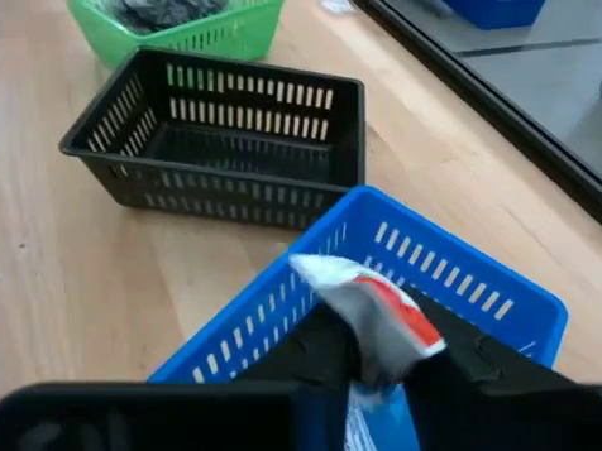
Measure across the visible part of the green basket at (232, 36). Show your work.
Actual size ≈ 15.3 cm
Edge pixels: (84, 34), (273, 34)
Size in pixels = 273 - 84 = 189 px
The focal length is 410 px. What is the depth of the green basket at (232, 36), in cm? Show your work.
Distance = focal length * actual size / size in pixels = 410 * 15.3 / 189 = 33.2 cm
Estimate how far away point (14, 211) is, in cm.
23.5
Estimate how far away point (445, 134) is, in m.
0.350
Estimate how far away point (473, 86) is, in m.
0.384
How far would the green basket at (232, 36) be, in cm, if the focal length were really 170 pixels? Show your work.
Distance = focal length * actual size / size in pixels = 170 * 15.3 / 189 = 13.8 cm
